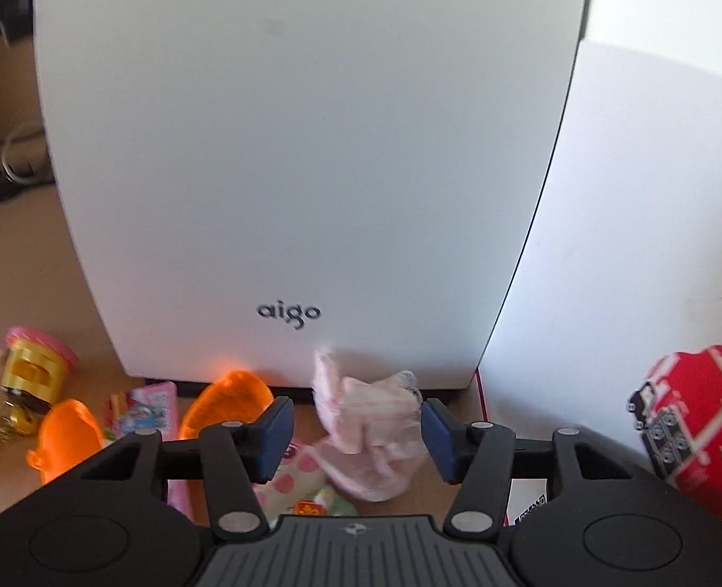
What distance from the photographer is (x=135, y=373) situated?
19.1cm

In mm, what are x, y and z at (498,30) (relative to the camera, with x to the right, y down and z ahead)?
(44, -84, 99)

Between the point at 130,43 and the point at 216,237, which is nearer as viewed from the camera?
the point at 130,43

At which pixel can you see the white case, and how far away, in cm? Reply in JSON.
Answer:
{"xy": [298, 141], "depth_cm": 12.3}

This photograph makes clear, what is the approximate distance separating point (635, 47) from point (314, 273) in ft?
0.456

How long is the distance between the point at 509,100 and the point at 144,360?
205 mm

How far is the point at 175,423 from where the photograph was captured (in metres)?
0.181

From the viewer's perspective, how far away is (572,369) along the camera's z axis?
114 millimetres

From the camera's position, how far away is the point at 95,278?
0.500 feet

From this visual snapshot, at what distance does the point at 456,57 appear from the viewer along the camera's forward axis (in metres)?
0.106

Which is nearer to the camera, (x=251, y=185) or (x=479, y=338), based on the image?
(x=251, y=185)

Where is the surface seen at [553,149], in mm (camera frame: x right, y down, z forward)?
(70, -53, 125)

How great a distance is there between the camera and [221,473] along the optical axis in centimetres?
6.9

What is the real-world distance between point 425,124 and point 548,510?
0.113 m

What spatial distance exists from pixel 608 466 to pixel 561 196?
0.303ft

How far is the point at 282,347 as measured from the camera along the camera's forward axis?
0.581 feet

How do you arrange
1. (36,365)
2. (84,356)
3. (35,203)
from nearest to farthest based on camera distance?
(36,365) < (84,356) < (35,203)

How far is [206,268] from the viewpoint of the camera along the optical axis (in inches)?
5.97
